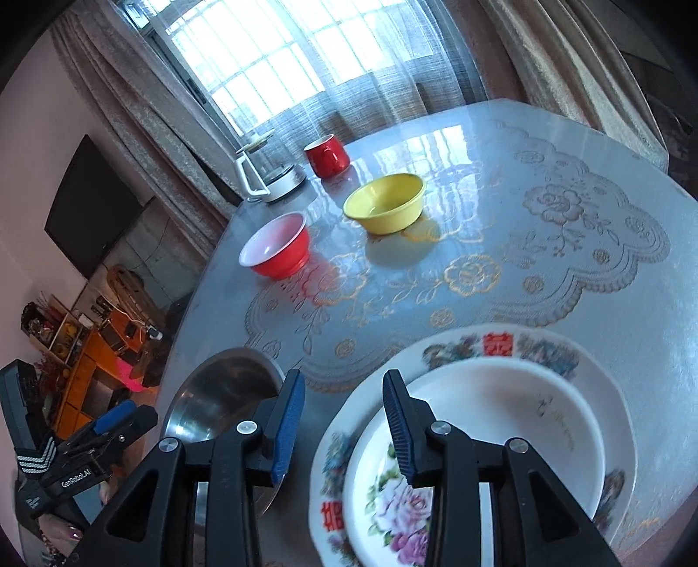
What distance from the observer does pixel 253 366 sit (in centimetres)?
22.2

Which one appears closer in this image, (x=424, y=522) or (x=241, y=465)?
(x=241, y=465)

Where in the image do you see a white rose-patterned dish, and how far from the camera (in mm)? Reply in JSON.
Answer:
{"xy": [502, 432], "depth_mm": 131}

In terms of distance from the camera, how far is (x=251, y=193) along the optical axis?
56.2 cm

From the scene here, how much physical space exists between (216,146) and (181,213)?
385 mm

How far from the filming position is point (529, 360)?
0.132m

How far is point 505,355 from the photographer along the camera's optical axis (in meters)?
0.142

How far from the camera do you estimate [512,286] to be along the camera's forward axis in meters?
0.206

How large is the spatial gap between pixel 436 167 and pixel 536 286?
0.303m

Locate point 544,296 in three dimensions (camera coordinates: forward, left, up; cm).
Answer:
(18.3, -17.3, 0.7)

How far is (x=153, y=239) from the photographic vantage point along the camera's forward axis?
4.132 ft

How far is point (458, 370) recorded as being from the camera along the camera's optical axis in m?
0.148

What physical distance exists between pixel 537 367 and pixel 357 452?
119 millimetres

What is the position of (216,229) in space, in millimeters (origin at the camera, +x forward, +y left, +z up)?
(1170, 618, 365)

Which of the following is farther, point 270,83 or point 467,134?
point 270,83

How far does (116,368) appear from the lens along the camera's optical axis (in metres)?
1.816

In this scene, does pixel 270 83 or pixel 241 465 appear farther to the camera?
pixel 270 83

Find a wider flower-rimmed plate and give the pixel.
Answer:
(580, 362)

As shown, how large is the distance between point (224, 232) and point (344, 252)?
1.624 ft
